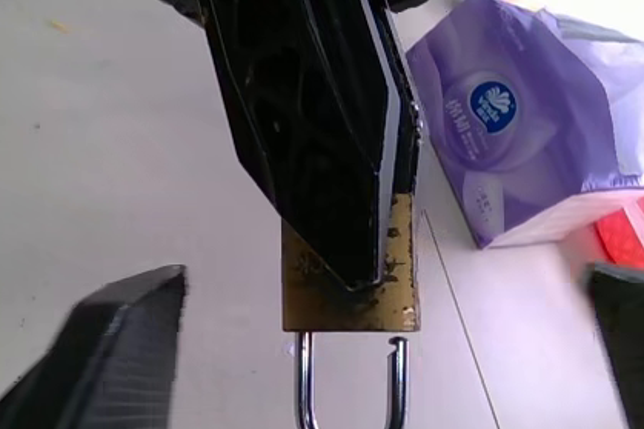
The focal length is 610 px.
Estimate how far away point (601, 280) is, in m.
0.094
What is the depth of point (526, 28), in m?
0.326
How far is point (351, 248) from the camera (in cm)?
9.9
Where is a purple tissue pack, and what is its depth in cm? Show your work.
Position in the image: (517, 111)
Edge pixels: (438, 155), (597, 75)
Size in the image = √((597 - 438)² + (155 - 75)²) = 178 px
Physical size ≈ 9.6 cm
Depth = focal length · physical size / size in the image = 610 · 9.6 / 178 = 32.9 cm
